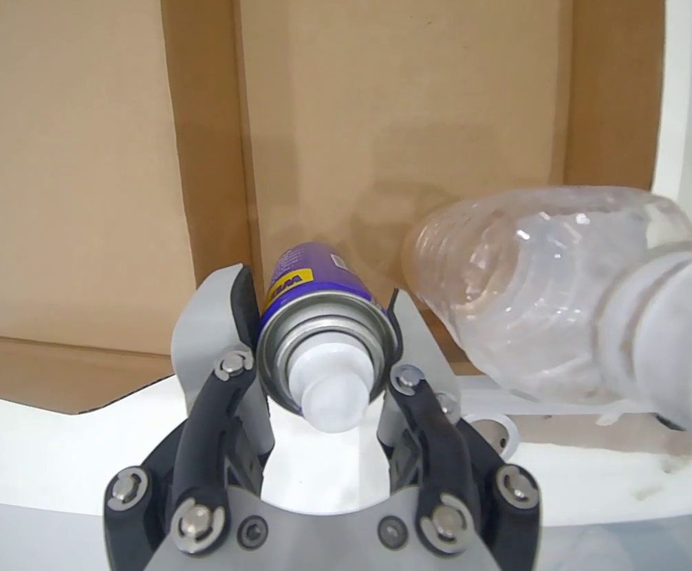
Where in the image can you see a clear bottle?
(536,292)

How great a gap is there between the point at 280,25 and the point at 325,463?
30.8 cm

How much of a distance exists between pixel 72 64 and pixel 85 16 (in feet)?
0.076

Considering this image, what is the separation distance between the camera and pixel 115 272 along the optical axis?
0.561 ft

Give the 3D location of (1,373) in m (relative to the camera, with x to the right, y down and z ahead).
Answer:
(-0.191, 0.048, 0.162)

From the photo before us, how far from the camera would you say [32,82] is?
0.532 feet

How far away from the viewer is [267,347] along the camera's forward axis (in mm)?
105

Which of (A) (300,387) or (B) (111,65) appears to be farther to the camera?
(B) (111,65)

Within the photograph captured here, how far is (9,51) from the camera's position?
0.533 ft

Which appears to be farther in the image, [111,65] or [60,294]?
[60,294]

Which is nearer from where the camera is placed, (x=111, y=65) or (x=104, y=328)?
(x=111, y=65)

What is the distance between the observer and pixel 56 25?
152 mm

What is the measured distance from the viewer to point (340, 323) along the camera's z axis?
0.101 metres

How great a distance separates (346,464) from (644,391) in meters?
0.246

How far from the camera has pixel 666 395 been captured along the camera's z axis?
0.048 metres

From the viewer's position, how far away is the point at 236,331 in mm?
105

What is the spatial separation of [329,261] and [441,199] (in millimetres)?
111

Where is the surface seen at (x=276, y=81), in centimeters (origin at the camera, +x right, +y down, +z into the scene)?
(-4.3, -12.6, 20.4)
